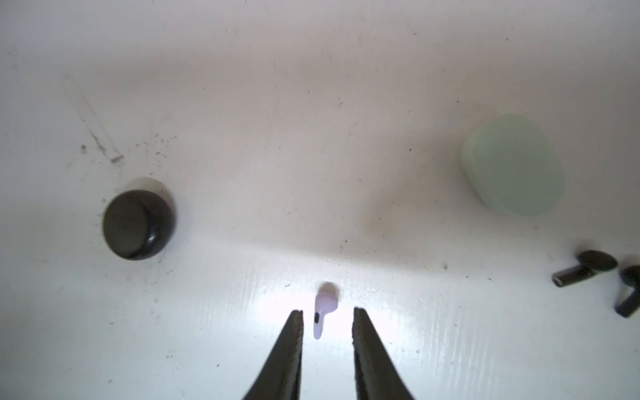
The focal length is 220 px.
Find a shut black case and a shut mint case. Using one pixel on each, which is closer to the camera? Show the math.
Shut black case: pixel (138, 224), depth ≈ 16.0 cm
Shut mint case: pixel (513, 166), depth ≈ 13.0 cm
Depths: 13.0 < 16.0
Closer to the camera: shut mint case
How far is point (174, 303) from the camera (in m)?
0.178
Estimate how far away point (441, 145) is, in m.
0.158
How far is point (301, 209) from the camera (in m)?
0.167
